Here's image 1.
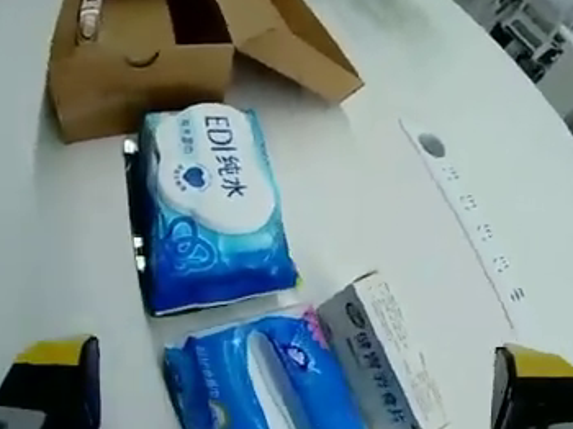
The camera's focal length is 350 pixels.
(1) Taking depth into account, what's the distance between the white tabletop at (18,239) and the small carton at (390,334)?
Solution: 27.9 centimeters
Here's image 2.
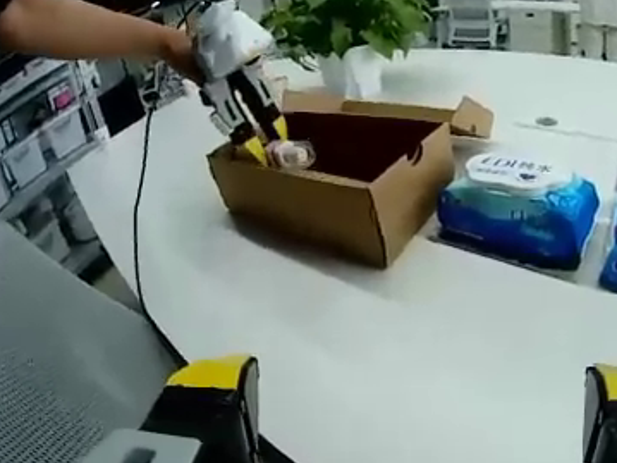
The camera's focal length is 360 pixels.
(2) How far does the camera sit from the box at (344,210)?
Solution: 33.4 centimeters
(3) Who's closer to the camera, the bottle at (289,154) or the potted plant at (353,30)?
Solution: The bottle
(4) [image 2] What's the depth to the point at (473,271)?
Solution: 30.7 centimeters
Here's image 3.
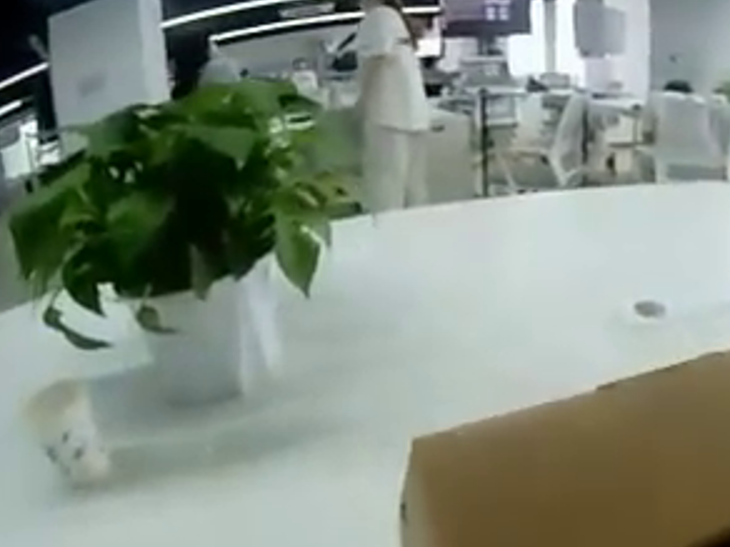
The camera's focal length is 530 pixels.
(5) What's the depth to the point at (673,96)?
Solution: 268.9 centimeters
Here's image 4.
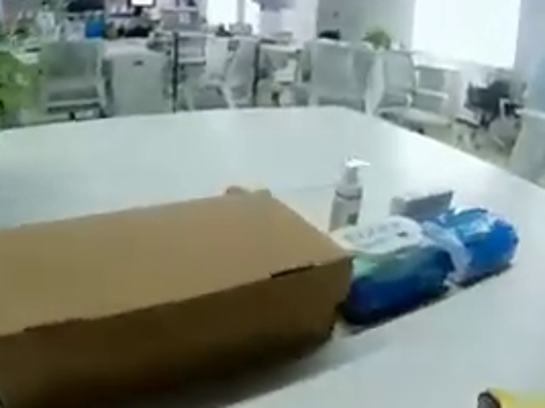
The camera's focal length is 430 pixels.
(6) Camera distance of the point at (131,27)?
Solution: 532.1 centimeters
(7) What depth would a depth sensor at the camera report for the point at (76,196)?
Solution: 62.5 centimeters
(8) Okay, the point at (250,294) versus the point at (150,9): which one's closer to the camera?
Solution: The point at (250,294)
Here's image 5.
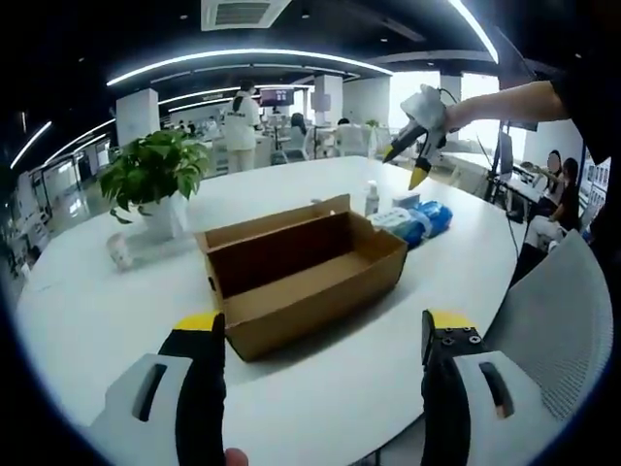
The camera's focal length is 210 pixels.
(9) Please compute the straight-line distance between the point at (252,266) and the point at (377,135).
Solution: 361.3 centimeters
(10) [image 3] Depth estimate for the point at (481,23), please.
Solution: 321.7 centimeters
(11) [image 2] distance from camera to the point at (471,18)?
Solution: 272.9 centimeters
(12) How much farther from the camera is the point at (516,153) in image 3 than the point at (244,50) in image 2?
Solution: 286.4 centimeters
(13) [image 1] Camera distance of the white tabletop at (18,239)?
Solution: 21.3 centimeters
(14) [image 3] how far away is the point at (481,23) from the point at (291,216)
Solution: 333.1 centimeters
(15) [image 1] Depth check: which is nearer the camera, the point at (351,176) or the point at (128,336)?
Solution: The point at (128,336)
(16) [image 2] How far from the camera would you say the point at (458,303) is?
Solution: 28.4 centimeters
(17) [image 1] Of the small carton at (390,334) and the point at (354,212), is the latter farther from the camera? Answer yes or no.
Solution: Yes
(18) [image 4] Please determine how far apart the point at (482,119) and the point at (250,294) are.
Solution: 498.4 centimeters
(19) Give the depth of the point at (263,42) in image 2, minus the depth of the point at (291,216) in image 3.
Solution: -7.1 centimeters
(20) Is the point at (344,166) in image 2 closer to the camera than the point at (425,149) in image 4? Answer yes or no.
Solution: Yes
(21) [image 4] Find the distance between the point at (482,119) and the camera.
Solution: 451.7 centimeters
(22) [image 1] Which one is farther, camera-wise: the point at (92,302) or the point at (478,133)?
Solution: The point at (478,133)
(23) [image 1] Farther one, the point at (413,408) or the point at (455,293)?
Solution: The point at (455,293)
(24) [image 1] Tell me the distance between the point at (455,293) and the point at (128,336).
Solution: 28.8 centimeters
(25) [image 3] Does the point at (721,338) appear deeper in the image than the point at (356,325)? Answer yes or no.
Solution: No
